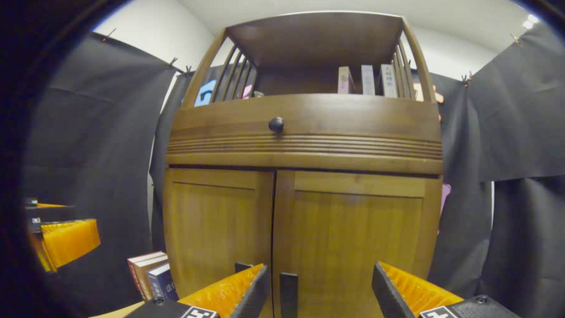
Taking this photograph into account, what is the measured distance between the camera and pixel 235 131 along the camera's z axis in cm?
36.7

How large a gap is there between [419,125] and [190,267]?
55.1 centimetres

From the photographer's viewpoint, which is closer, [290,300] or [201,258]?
[290,300]

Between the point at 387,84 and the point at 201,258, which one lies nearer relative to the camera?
the point at 201,258

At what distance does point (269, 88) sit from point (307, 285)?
846 millimetres

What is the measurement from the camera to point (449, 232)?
0.642 meters

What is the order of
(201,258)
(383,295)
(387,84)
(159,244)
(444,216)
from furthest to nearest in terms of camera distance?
(159,244)
(444,216)
(387,84)
(201,258)
(383,295)

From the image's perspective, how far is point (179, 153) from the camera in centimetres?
39.4

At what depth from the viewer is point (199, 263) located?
13.50 inches

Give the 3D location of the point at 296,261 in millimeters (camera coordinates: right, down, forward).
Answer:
(18, 188, 288)

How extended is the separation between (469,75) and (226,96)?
143.2 centimetres

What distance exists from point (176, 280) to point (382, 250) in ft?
1.532

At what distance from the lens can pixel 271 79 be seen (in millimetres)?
874

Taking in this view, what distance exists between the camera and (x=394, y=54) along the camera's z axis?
0.584 metres

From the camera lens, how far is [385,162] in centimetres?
27.7

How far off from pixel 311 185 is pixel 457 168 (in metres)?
0.897

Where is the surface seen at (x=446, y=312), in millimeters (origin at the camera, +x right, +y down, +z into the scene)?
(66, 72, 38)

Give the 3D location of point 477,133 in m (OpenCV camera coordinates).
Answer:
(1.037, -0.224, 0.709)

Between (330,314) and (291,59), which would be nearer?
(330,314)

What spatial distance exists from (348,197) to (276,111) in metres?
0.210

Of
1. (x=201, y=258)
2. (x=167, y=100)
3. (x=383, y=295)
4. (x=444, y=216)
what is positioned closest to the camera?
(x=383, y=295)

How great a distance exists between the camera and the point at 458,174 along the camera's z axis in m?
0.703

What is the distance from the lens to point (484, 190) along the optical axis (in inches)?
23.97
